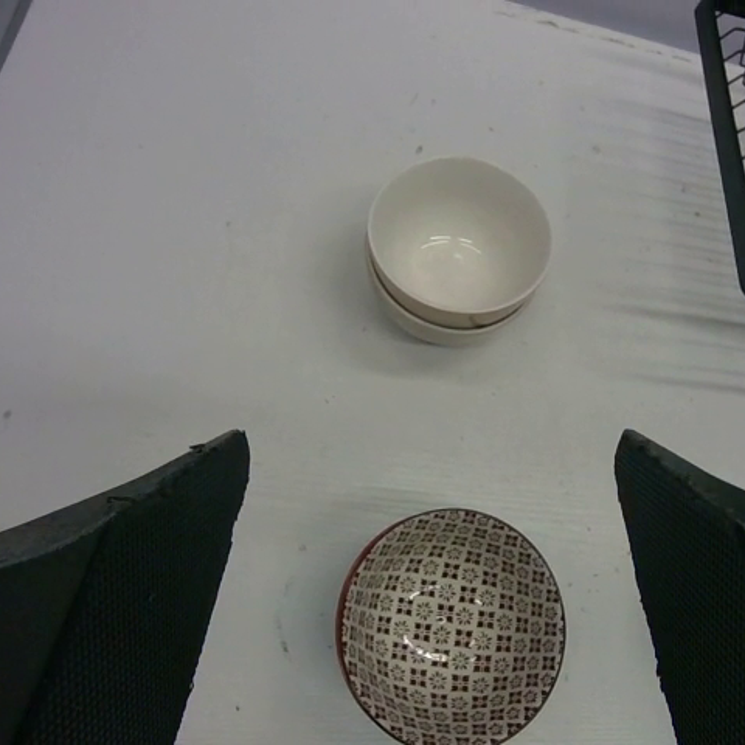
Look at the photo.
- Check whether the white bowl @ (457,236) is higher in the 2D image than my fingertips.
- Yes.
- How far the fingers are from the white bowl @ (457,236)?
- 32.0 cm from the fingertips.
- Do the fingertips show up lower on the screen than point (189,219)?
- Yes.
